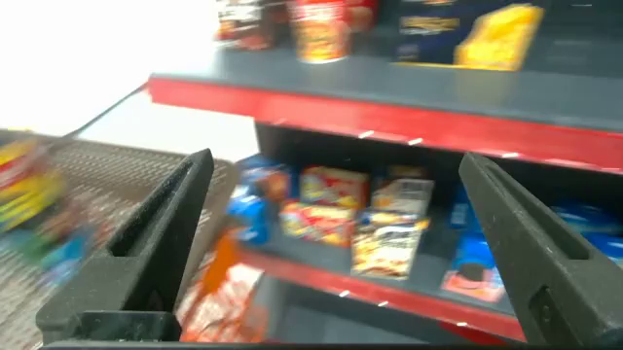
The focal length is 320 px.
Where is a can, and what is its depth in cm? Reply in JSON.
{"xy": [321, 28], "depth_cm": 41.2}
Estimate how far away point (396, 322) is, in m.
0.891
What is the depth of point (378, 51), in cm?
46.3
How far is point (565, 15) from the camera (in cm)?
50.4
